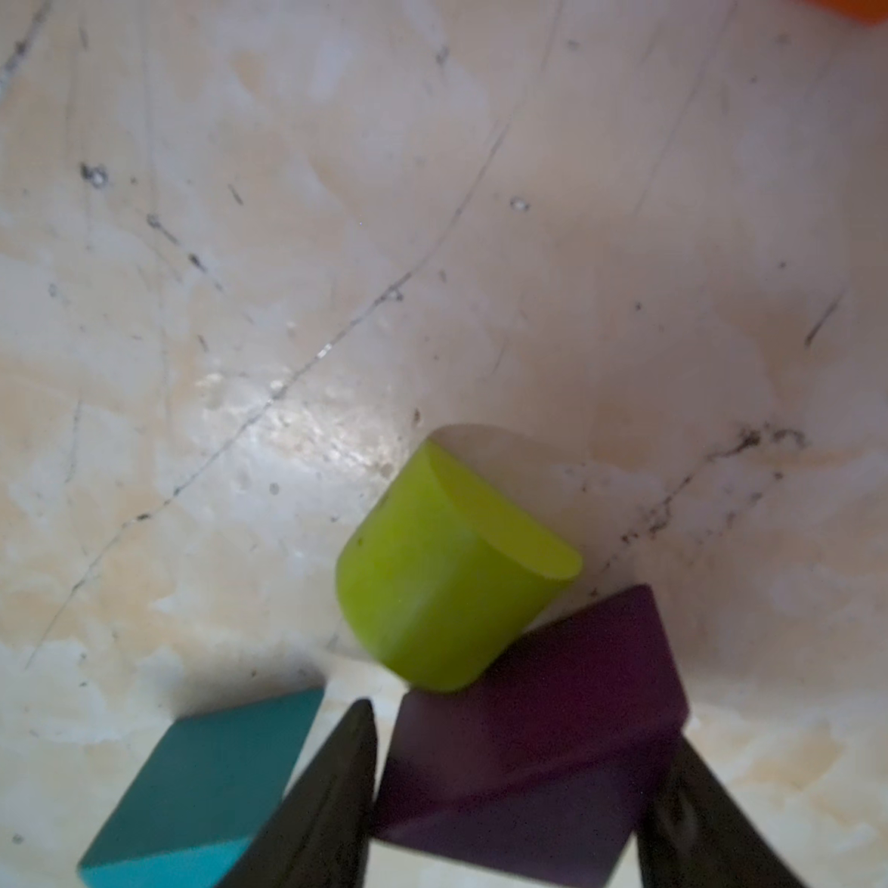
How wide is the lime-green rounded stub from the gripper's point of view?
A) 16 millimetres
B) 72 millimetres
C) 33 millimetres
C) 33 millimetres
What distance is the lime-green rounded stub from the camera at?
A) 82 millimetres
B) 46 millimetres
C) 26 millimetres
A) 82 millimetres
